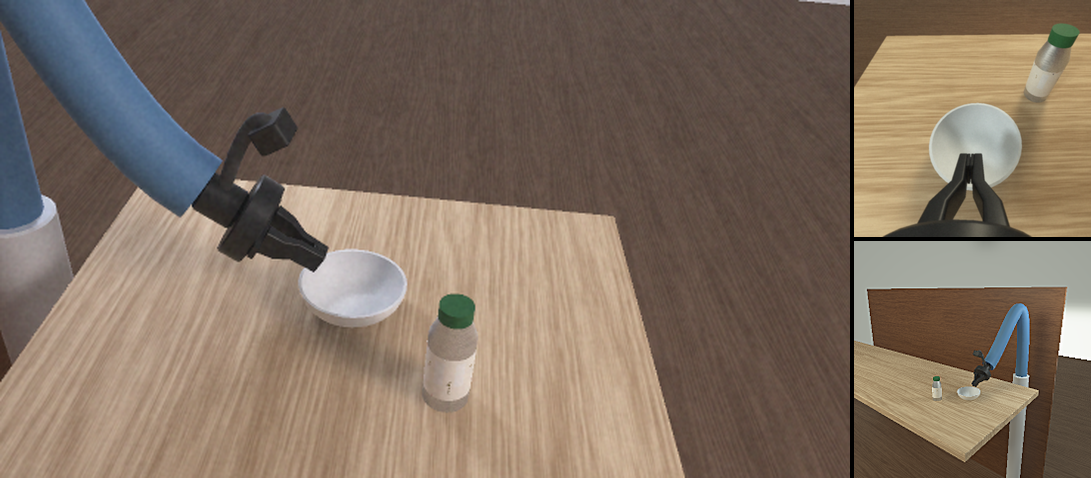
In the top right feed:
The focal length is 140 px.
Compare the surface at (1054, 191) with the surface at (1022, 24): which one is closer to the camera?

That's the surface at (1054, 191).

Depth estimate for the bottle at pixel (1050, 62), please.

It's roughly 16.2 cm from the lens.

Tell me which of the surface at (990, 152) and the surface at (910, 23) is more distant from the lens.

That's the surface at (910, 23).

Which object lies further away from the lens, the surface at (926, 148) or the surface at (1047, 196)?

My answer is the surface at (926, 148).

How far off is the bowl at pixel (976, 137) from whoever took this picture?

19.5 cm.

